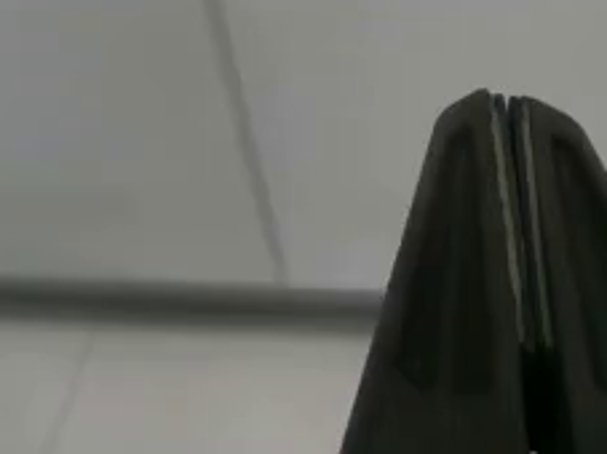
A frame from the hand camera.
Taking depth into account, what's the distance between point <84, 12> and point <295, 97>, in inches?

~5.9in

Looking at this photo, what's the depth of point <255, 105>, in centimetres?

About 63.1cm from the camera.

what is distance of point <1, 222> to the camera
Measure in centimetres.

79.1cm.

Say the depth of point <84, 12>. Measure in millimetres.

The camera is 595mm from point <84, 12>.

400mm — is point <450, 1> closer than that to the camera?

no

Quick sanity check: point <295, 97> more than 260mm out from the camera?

yes

